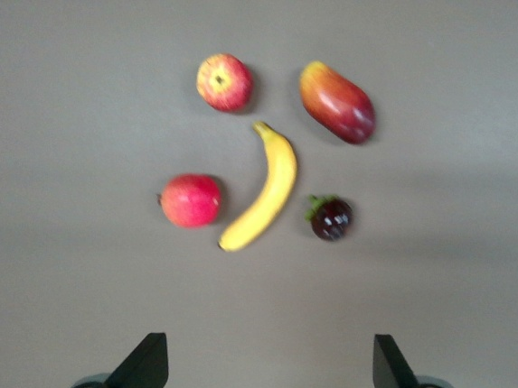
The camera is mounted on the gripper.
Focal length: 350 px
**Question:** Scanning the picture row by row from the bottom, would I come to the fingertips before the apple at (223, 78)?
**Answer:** yes

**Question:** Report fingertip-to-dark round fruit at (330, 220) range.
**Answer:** about 32 centimeters

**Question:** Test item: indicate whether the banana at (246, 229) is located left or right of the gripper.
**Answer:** left

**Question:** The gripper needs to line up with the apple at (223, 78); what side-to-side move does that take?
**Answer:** left: 7 centimeters

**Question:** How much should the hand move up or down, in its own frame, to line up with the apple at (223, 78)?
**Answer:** up: 21 centimeters

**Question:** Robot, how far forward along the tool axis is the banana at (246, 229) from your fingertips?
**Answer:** about 34 centimeters

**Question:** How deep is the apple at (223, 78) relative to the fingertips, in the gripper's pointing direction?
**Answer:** about 29 centimeters

